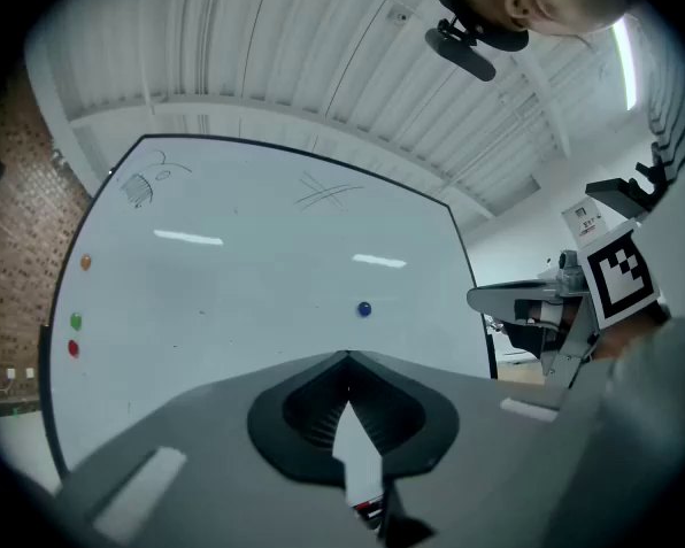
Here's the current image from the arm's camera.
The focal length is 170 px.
The camera sees the point at column 220, row 203 at a depth of 0.297 m.
Seen from the camera, the magnet at column 363, row 308 lies at a depth of 0.339 m.
In this image, the depth of the point at column 401, row 140 is roughly 1.477 m.
A string stretched from the magnet at column 363, row 308 to the point at column 358, row 402 would measure 0.248 m.
The point at column 384, row 271 appears at a camera distance of 0.397 m.
The point at column 199, row 340 has a depth from the camera of 0.216 m.
